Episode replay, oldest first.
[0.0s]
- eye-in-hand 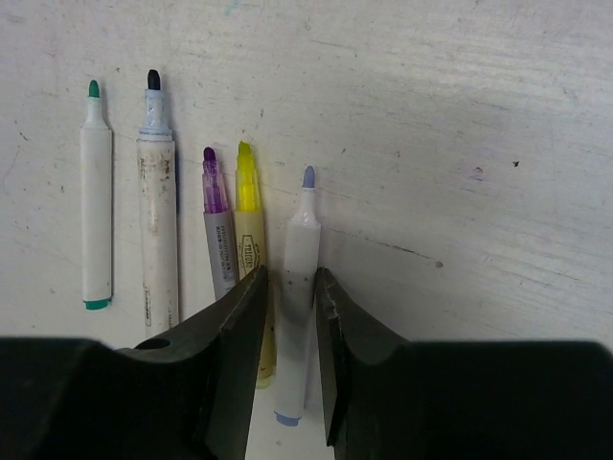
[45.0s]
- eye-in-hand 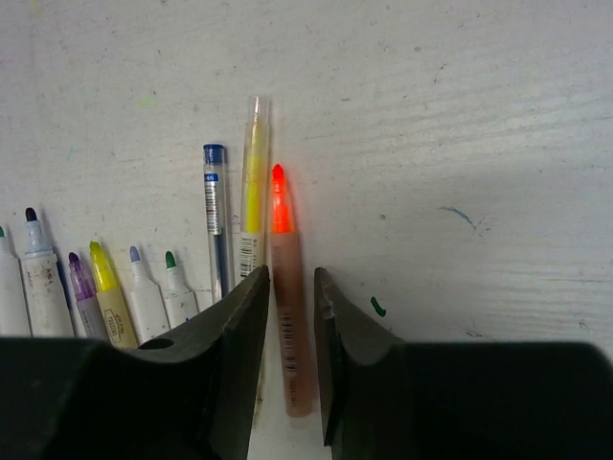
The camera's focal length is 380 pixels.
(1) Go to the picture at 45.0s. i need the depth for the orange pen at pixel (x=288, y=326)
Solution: 0.154 metres.
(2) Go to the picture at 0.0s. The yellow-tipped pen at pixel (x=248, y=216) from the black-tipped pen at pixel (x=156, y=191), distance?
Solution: The distance is about 0.042 metres.
